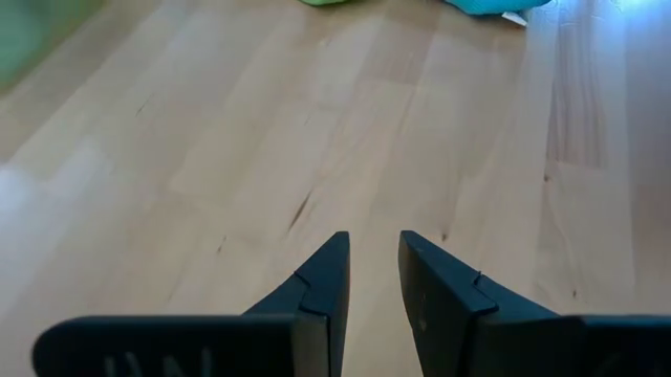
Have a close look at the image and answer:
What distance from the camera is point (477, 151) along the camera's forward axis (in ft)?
0.742

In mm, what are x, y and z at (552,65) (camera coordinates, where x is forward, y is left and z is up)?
(259, -165, 98)

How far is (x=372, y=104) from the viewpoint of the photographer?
10.08 inches

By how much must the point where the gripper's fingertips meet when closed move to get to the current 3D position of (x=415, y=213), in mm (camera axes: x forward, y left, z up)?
(98, -37, 6)

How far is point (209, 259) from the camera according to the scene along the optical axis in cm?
20.5

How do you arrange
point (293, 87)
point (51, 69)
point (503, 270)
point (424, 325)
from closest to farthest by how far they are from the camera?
point (424, 325) → point (503, 270) → point (293, 87) → point (51, 69)

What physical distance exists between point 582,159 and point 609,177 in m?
0.018

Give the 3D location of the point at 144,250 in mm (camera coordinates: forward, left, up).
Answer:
(212, 122, -37)

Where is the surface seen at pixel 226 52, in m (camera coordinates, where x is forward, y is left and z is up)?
(0.304, 0.100, 0.126)

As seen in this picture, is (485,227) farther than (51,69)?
No

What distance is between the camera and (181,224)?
0.719 feet

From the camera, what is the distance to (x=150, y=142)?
25.7cm

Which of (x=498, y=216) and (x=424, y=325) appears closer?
(x=424, y=325)

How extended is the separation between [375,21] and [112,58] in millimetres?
248

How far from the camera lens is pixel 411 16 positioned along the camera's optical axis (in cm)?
30.5

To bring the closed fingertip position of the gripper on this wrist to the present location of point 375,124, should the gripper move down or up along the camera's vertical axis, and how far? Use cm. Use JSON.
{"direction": "up", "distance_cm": 6.8}

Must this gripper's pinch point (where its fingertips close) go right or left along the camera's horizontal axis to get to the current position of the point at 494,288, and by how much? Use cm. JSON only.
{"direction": "right", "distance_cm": 2.1}

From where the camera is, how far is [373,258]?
196 millimetres

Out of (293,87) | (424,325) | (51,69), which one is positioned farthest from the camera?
(51,69)

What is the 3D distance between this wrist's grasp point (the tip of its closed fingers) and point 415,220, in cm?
10.3

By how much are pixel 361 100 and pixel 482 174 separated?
0.343 ft

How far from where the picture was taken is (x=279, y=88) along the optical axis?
274 millimetres

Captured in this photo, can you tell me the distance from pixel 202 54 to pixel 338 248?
0.285 meters

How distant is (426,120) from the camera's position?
0.243 meters

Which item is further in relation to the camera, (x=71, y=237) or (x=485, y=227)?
(x=71, y=237)

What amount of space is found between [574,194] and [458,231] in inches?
2.98

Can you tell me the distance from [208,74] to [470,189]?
0.232 meters
